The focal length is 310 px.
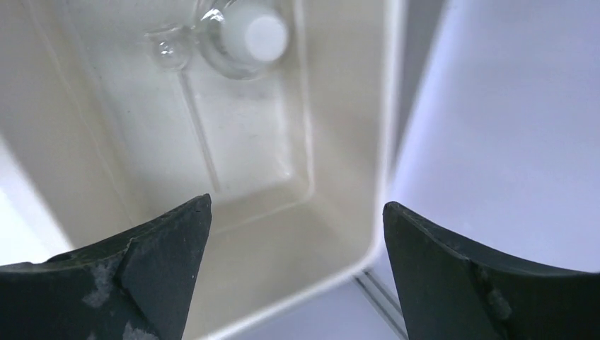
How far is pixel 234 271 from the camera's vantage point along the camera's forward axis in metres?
0.273

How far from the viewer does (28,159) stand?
0.135 m

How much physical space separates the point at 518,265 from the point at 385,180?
0.532ft

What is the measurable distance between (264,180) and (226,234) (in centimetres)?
7.9

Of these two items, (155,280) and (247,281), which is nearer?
(155,280)

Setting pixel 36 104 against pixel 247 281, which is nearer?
pixel 36 104

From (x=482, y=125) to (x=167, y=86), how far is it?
0.350m

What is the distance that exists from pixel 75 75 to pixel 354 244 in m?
0.264

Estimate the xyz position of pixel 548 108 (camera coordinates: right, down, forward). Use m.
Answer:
(0.250, -0.064, 0.306)

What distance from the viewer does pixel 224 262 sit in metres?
0.282

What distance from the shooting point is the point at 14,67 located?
145 mm

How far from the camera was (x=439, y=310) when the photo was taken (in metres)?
0.090

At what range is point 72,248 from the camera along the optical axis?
5.98 inches

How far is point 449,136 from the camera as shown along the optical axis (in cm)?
40.4

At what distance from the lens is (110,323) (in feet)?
0.239

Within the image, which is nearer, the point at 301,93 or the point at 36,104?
the point at 36,104

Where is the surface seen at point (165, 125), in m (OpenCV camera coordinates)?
(-0.127, -0.042, 0.283)
